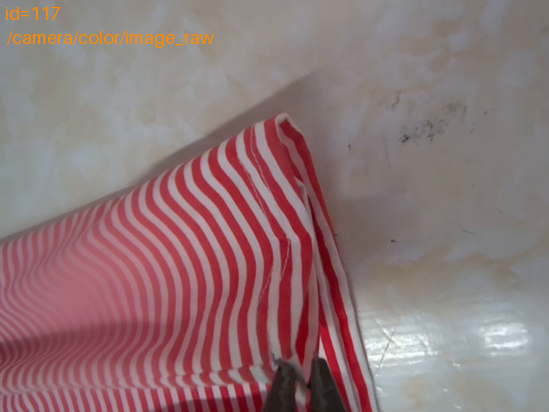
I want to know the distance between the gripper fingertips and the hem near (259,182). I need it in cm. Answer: 7.2
